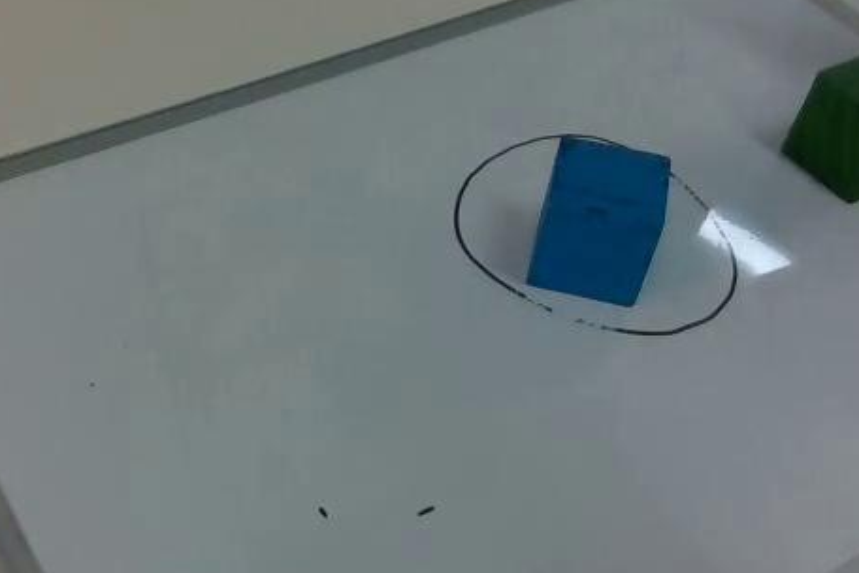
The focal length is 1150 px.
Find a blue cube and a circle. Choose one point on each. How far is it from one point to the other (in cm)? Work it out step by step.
Blue cube: at (596, 221), depth ≈ 49.4 cm
Circle: at (488, 266), depth ≈ 54.6 cm
Offset in the image plane ≈ 3.9 cm
Depth offset = 54.6 - 49.4 = 5.2 cm
Straight-line distance = √(offset in the image plane² + depth offset²) = √(3.9² + 5.2²) = 6.5 cm
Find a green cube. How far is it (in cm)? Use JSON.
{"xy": [842, 125], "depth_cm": 56.7}
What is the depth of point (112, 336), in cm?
51.0
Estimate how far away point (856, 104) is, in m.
0.558
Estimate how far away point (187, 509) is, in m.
0.451
